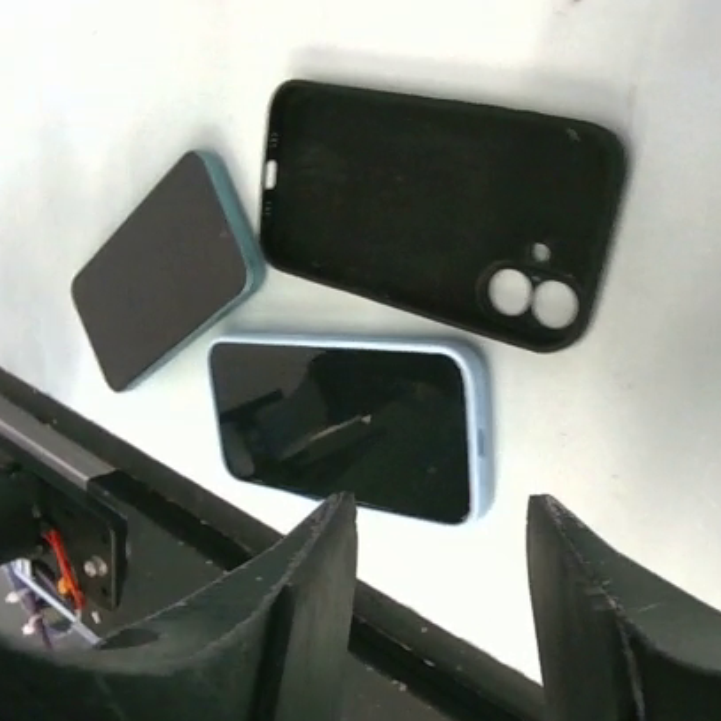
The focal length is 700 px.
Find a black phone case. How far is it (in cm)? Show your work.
Location: (401, 199)
Endpoints: (406, 309), (459, 103)
Size in the image = √((459 − 406)² + (309 − 103)²) = 213 px
Physical size ≈ 7.7 cm
Distance from the camera = focal length × physical size ÷ size in the image = 700 × 7.7 ÷ 213 = 25.3 cm
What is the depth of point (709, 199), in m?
0.208
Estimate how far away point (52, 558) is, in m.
0.469
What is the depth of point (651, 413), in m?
0.234
